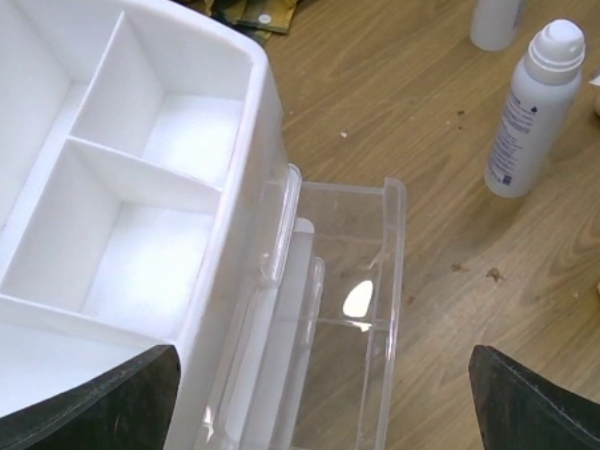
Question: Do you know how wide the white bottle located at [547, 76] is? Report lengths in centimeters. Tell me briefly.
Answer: 4.2 cm

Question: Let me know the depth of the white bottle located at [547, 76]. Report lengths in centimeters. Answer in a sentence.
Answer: It's about 32.1 cm away.

